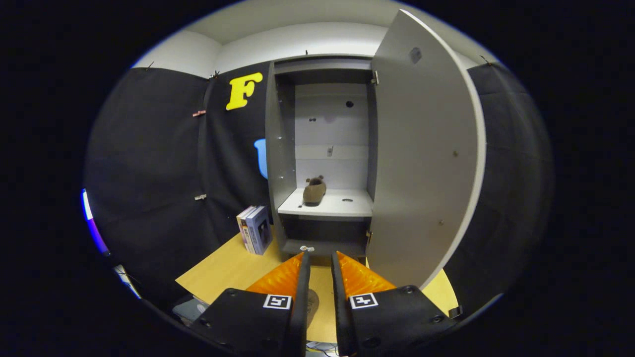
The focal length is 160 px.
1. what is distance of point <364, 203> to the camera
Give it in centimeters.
The depth is 60.2 centimeters.
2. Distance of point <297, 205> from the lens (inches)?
23.3 inches or so.
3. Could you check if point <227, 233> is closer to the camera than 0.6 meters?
No
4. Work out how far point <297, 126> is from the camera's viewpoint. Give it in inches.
Roughly 29.0 inches.
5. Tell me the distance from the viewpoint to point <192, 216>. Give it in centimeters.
Point <192, 216> sits about 84.7 centimeters away.
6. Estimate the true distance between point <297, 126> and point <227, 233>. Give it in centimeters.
About 102.7 centimeters, straight-line.
